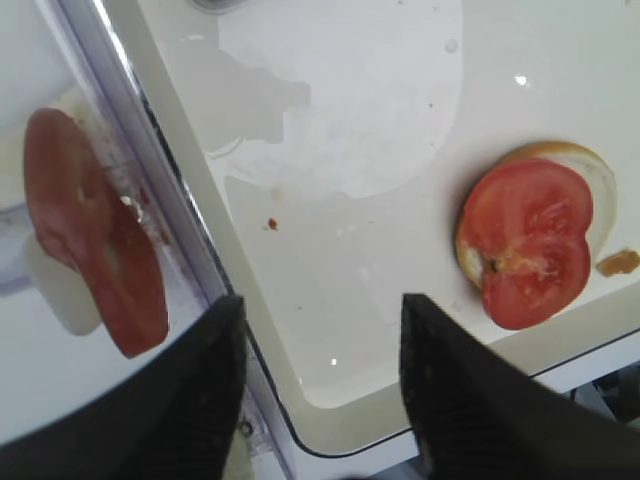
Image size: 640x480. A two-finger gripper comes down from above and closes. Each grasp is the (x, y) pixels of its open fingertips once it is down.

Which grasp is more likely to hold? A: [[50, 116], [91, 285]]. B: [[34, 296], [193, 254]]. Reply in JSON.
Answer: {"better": "B", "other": "finger_hits_object"}

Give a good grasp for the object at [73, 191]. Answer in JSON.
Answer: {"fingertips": [[3, 210], [192, 257]]}

